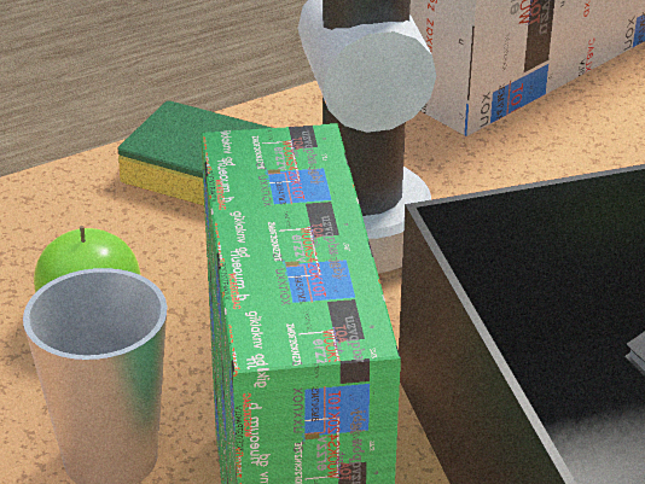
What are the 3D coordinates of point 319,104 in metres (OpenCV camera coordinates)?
(-0.002, -0.099, 1.094)

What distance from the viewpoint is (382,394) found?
1.945 feet

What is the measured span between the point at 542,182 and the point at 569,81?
1.090 feet

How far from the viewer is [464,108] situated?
1.05 meters

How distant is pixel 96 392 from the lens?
73.9 cm

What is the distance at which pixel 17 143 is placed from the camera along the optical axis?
2352mm

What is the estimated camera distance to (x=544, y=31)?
106.7cm

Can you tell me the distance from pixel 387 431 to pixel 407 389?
0.790 feet

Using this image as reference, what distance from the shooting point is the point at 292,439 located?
0.60 meters

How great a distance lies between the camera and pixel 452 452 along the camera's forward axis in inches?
30.79

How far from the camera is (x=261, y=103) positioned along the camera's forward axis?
1.09m

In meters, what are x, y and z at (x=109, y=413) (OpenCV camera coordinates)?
(-0.104, 0.084, 0.750)
